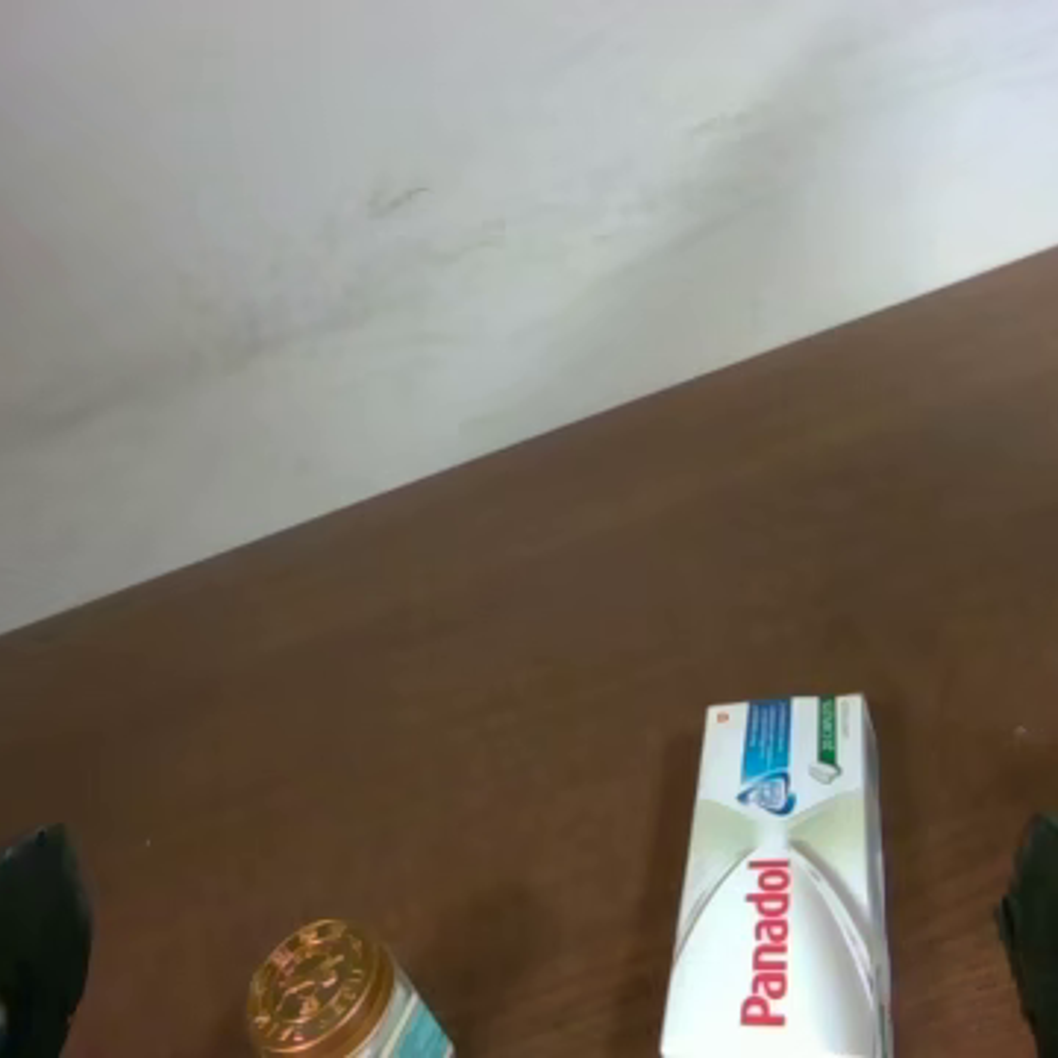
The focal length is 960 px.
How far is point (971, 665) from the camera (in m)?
0.332
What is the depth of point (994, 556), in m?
0.375
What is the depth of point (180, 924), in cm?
35.9
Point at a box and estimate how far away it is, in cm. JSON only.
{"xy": [777, 968], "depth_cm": 23.3}
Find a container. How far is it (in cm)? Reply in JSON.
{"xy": [333, 1003], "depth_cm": 22.9}
